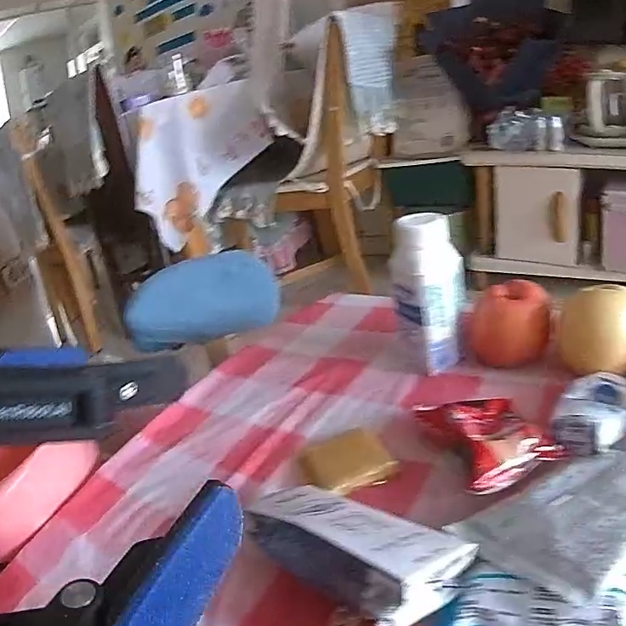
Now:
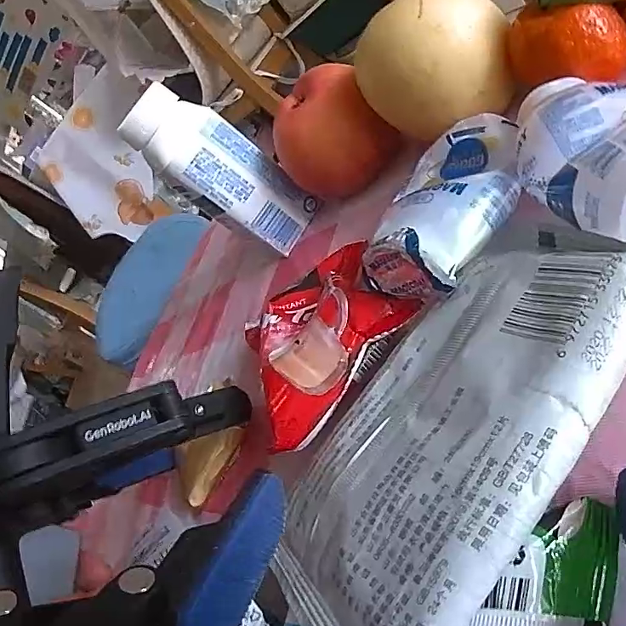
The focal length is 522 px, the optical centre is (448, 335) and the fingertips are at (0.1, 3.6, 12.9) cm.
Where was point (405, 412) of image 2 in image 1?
[583, 495]
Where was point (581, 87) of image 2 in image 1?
out of view
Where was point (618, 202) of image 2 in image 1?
out of view
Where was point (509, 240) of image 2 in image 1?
[623, 446]
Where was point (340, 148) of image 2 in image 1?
[519, 343]
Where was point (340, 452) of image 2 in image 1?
[538, 500]
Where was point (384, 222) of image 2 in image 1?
[572, 405]
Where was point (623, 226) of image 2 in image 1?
out of view
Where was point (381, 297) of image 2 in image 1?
[553, 439]
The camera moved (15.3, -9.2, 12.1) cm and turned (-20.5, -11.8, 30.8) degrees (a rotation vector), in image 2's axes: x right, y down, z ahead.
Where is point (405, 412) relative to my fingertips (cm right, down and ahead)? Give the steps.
Same point in image 1: (583, 495)
Lens distortion: too large to triangulate
Depth ≈ 14.2 cm
Right of the camera = (x - centre x) * depth / focal length = (405 - 448) * 14.2 / 522 = -1.2 cm
Down from the camera = (y - centre y) * depth / focal length = (412 - 335) * 14.2 / 522 = 2.1 cm
From the fingertips = (right, down, depth) - fingertips = (-1.2, 2.1, 14.2) - (0.1, 3.6, 12.9) = (-1.3, -1.5, 1.3) cm
Between the fingers? no
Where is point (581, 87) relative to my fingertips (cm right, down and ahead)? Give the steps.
Same point in image 1: out of view, so can't triangulate
Depth ≈ 16.8 cm
Right of the camera ≈ 4.8 cm
Down from the camera ≈ -8.9 cm
From the fingertips = (right, down, depth) - fingertips = (4.8, -8.9, 16.8) - (0.1, 3.6, 12.9) = (4.7, -12.5, 3.9) cm
Between the fingers? no
